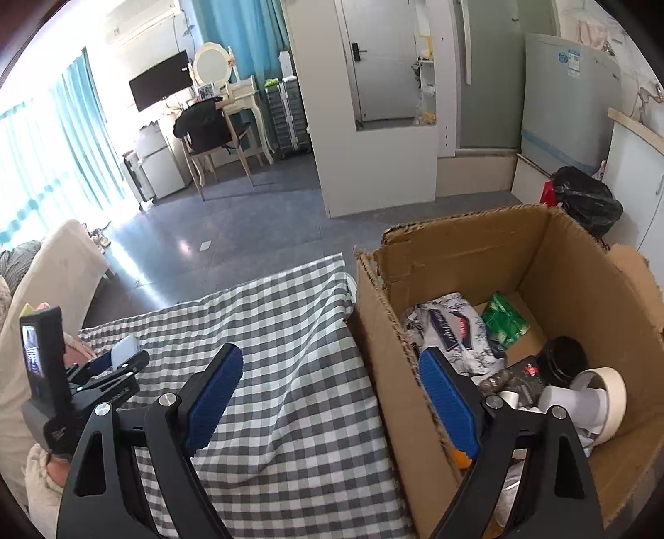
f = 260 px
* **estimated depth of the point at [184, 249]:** 142.8 cm
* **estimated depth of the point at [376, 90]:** 241.6 cm
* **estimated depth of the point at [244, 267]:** 119.3 cm
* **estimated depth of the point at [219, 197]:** 182.5 cm
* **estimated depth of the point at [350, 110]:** 92.4 cm
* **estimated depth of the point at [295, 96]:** 170.7 cm
